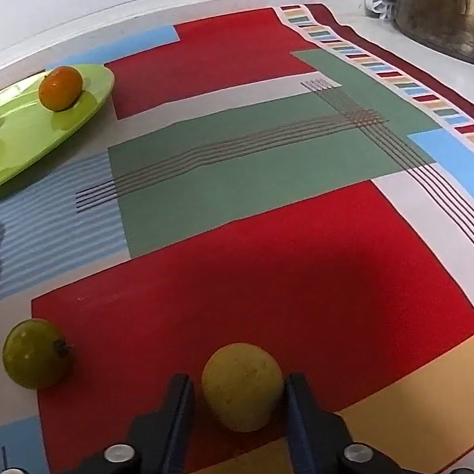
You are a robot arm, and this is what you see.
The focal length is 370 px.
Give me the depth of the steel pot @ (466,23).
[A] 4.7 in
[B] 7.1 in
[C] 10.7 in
[C]
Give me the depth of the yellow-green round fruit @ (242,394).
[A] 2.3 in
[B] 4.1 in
[B]
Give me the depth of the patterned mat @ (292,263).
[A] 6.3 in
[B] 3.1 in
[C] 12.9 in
[A]
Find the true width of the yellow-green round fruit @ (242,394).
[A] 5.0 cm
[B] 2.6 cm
[B]
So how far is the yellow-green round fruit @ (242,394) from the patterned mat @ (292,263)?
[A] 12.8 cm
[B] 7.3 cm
[B]
